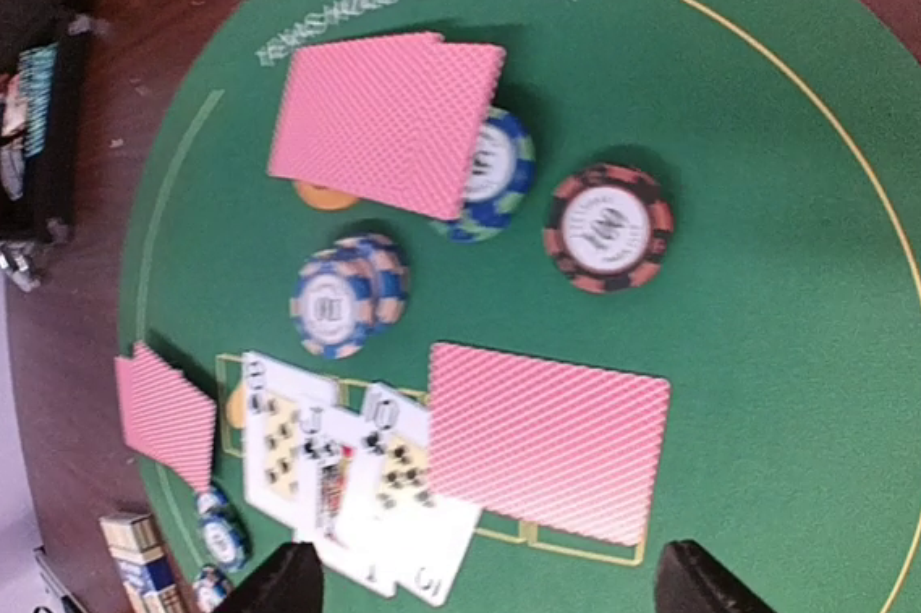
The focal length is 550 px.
In this picture, how far from the camera is the orange disc seen at (x=327, y=199)? Answer: Roughly 22.8 centimetres.
For alignment with the orange disc seen at (x=327, y=199), what lateral step should the arm take? Answer: 6.8 centimetres to the left.
